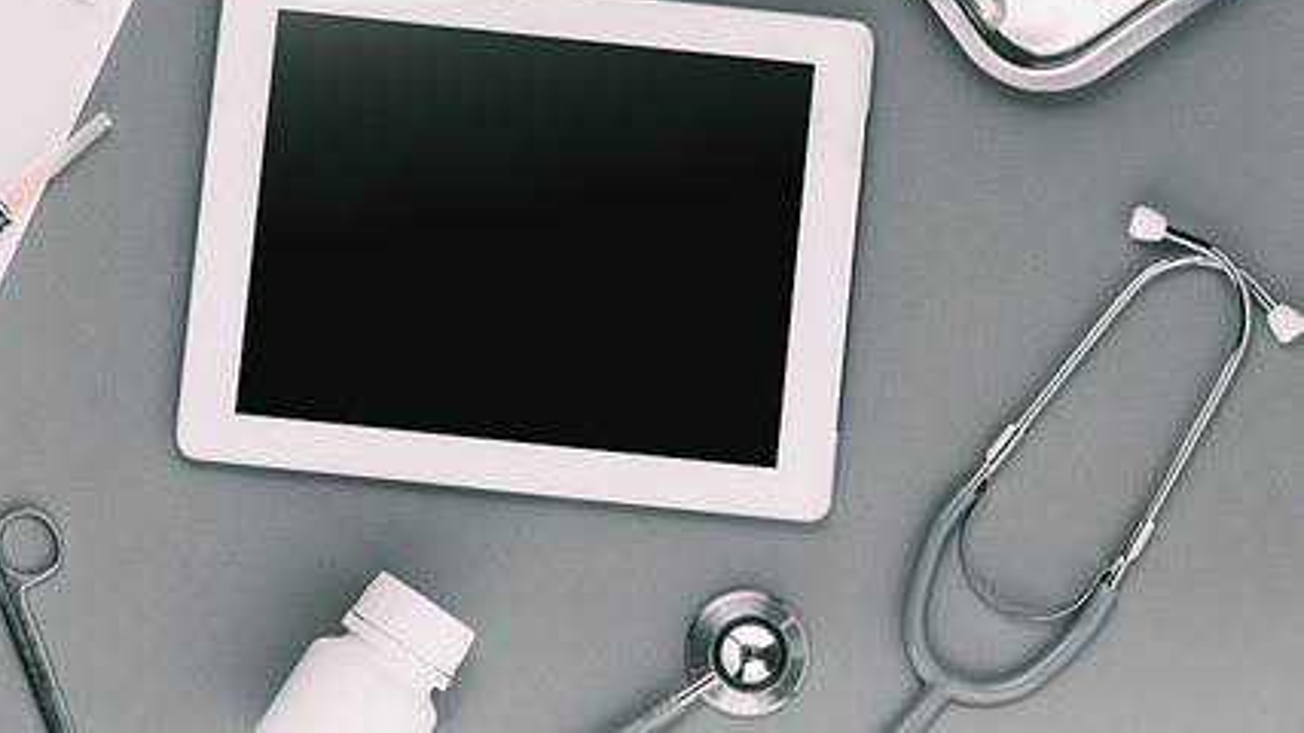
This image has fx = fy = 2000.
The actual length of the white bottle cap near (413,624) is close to 4.1 centimeters.
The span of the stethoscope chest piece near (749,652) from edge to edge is 4.7 centimeters.
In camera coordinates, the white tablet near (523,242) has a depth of 73.5 centimeters.
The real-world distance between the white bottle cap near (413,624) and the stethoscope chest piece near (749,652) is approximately 13.0 centimeters.
